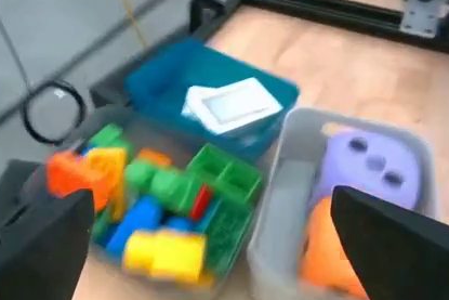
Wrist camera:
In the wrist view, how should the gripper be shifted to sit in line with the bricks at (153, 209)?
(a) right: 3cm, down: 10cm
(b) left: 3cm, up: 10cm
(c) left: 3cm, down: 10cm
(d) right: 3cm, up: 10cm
c

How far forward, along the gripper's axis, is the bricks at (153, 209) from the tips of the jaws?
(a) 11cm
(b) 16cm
b

